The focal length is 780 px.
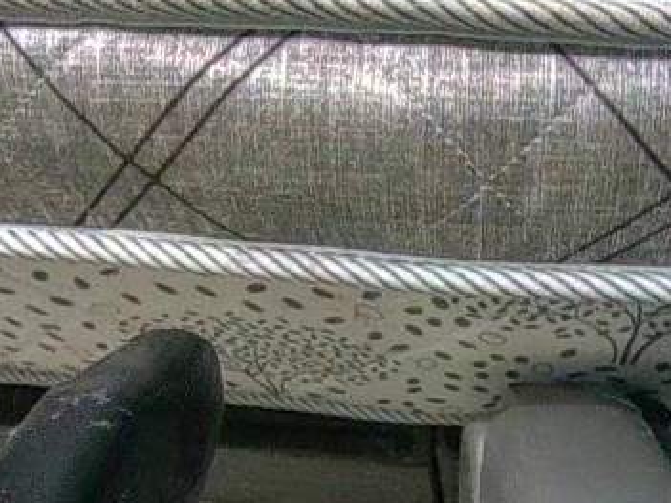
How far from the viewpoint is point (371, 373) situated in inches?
11.72

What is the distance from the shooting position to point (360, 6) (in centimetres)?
18.0

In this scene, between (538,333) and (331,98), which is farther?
(538,333)

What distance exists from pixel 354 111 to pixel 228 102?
3.1 cm

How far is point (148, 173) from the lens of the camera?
215 mm

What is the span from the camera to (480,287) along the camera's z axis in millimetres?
206

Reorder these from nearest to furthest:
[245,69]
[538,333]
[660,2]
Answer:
[660,2] → [245,69] → [538,333]

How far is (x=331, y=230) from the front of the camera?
0.212 m

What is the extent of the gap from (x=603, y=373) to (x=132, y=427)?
22.7 centimetres

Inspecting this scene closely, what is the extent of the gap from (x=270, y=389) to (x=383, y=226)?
149mm

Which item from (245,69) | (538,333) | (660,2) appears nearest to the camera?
(660,2)

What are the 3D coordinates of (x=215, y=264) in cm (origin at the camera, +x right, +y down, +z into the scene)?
(-3.4, 0.4, 22.5)

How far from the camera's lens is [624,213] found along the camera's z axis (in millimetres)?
188

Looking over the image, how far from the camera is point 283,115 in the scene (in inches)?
7.66

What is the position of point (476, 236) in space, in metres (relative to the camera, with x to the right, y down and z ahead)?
(0.037, -0.004, 0.202)

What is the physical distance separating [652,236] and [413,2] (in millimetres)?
82

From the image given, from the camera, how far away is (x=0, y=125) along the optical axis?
0.217 m

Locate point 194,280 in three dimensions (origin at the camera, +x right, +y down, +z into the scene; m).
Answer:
(-0.043, 0.010, 0.248)

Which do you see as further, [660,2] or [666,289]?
[666,289]

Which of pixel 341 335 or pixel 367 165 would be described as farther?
pixel 341 335

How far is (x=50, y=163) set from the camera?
0.222 m

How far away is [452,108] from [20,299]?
0.178 m

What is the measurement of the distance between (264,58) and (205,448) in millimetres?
117
